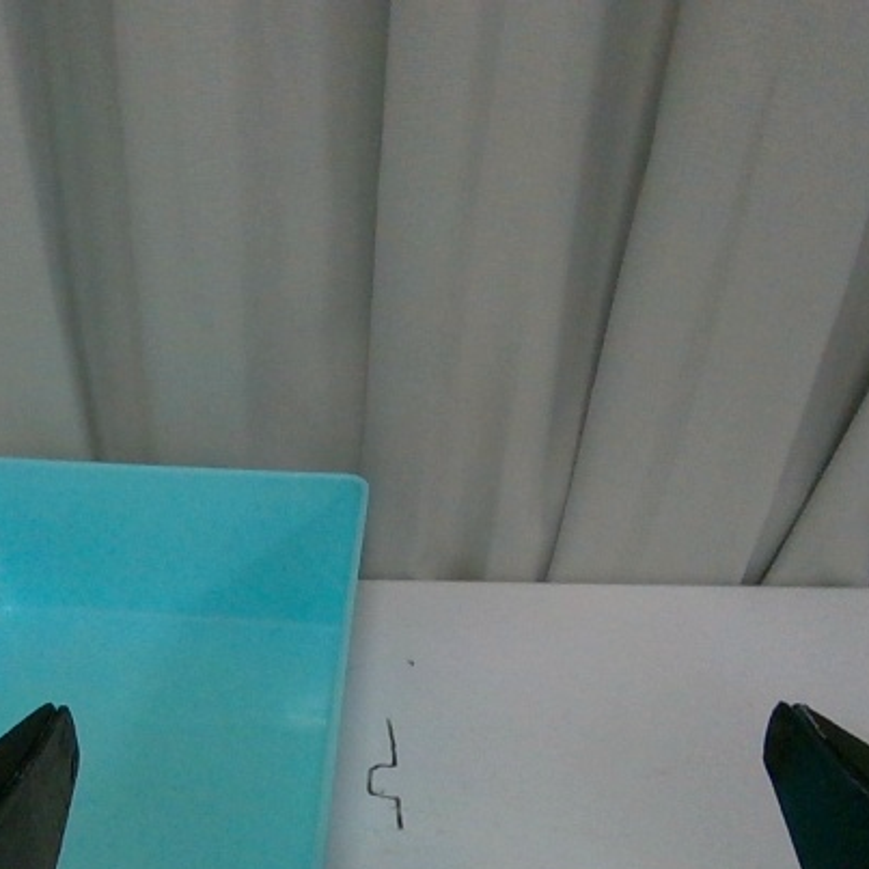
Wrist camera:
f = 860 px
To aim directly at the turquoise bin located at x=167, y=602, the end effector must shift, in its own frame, down.
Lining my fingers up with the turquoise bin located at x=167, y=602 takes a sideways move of 11 cm left.
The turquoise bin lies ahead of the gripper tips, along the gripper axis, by 36 cm.
